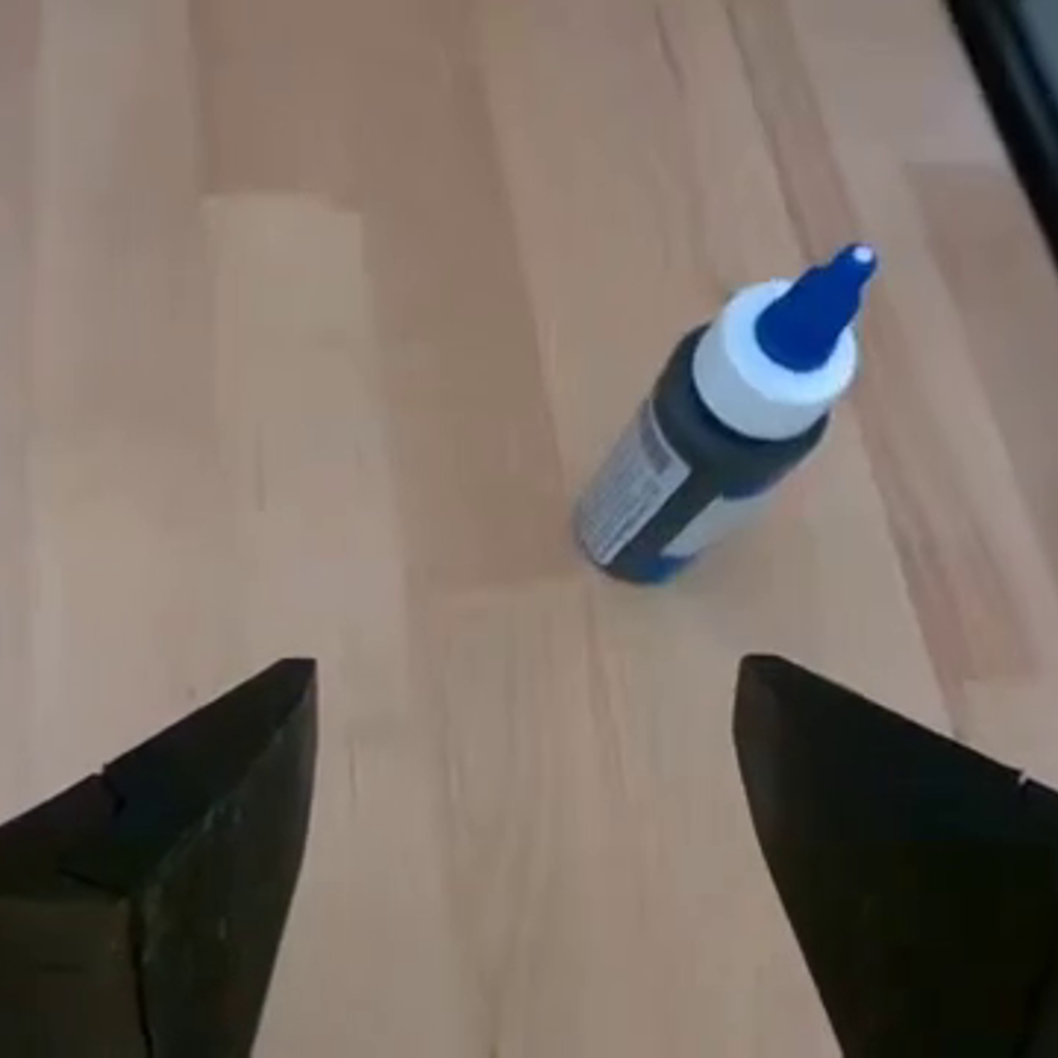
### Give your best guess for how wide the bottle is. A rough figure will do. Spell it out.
thirty-four millimetres

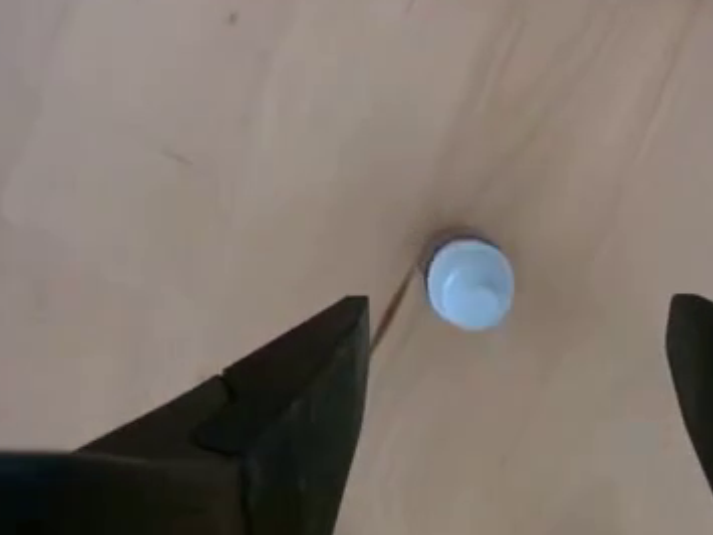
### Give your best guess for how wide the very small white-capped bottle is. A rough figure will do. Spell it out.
eighteen millimetres

